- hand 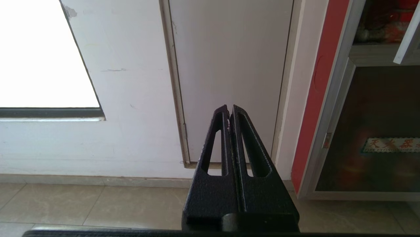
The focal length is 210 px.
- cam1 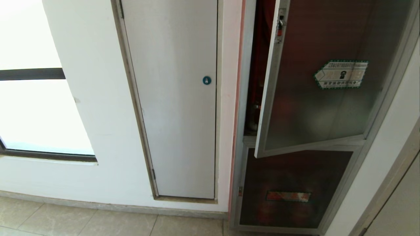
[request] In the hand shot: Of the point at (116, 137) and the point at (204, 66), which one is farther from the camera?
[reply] point at (116, 137)
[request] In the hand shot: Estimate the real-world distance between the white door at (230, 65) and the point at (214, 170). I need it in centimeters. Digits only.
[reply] 66.9
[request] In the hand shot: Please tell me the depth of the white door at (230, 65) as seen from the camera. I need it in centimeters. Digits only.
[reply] 102.3
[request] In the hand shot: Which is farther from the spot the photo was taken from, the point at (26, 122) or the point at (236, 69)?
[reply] point at (26, 122)
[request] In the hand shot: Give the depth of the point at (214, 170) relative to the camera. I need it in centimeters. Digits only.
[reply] 135.9
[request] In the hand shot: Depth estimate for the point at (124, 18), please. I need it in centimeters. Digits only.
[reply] 91.5
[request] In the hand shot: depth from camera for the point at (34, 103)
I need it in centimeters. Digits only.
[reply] 131.1
